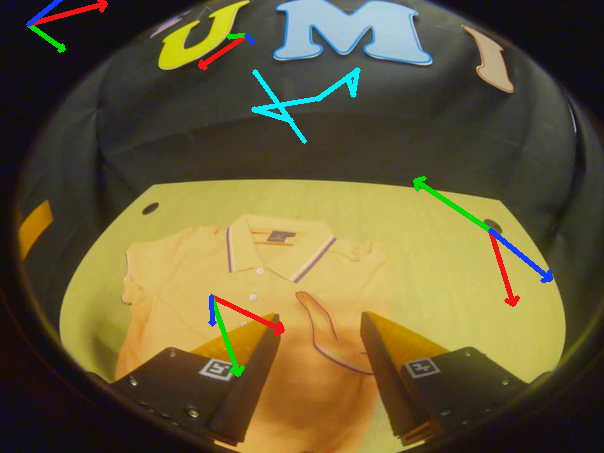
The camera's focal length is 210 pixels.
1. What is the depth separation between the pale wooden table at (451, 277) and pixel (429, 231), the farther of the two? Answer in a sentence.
From the camera, pixel (429, 231) is more distant than the pale wooden table at (451, 277) by 3.2 inches.
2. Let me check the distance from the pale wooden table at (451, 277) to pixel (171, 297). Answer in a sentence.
Measured point to point, the pale wooden table at (451, 277) and pixel (171, 297) are 15.7 inches apart.
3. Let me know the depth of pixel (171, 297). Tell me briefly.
The distance from the camera to pixel (171, 297) is 8.6 inches.
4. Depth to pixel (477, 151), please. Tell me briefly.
The z-distance from the camera to pixel (477, 151) is 13.0 inches.
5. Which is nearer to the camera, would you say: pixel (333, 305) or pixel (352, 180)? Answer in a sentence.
Pixel (333, 305) and pixel (352, 180) differ in depth, and the closer of them is pixel (333, 305).
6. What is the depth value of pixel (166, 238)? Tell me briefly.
Pixel (166, 238) lies at roughly 12.6 inches from the camera.
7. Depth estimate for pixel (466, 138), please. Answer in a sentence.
Seen from the camera, pixel (466, 138) lies at a depth of 12.6 inches.
